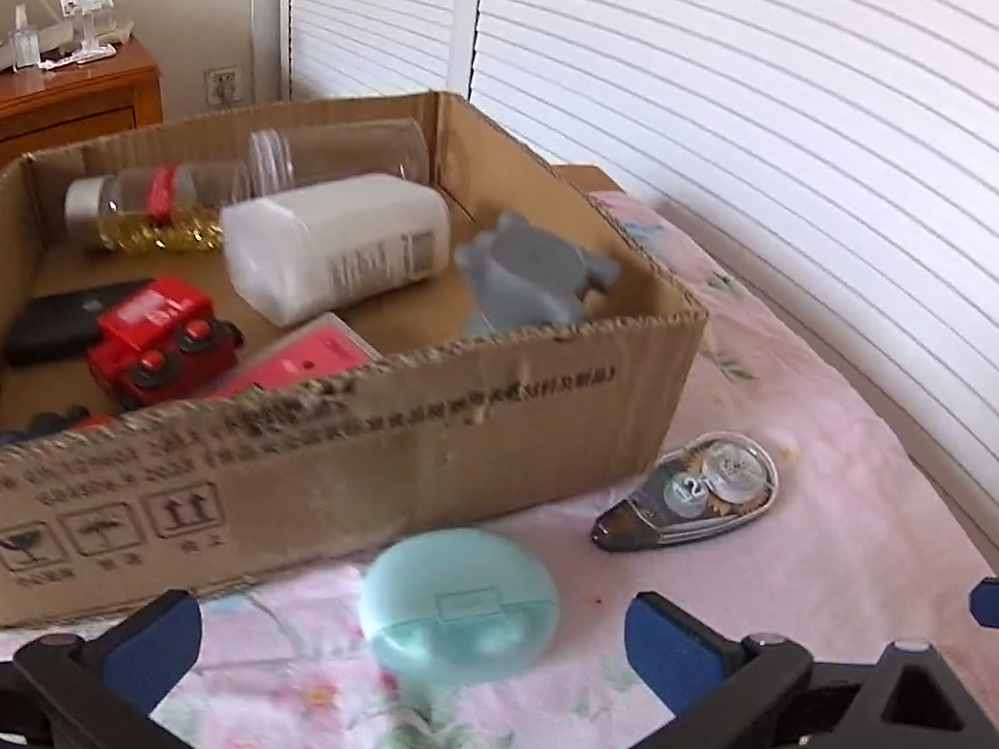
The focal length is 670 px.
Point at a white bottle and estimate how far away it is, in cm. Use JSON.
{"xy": [335, 245], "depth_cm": 25.2}
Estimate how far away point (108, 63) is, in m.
0.90
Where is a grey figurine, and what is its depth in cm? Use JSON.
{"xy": [530, 272], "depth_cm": 18.6}
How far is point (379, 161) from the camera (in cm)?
32.3
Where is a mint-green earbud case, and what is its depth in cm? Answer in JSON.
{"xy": [457, 601], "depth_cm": 18.6}
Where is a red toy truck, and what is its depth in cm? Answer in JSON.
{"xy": [165, 338], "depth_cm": 22.5}
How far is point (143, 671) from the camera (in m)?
0.11
